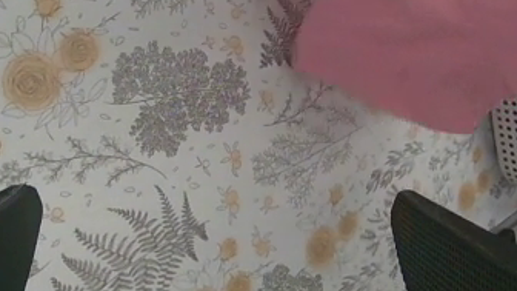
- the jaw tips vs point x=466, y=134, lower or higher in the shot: lower
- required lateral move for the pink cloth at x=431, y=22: right
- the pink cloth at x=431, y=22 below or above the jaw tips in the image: above
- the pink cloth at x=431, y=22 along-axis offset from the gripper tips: 248 millimetres
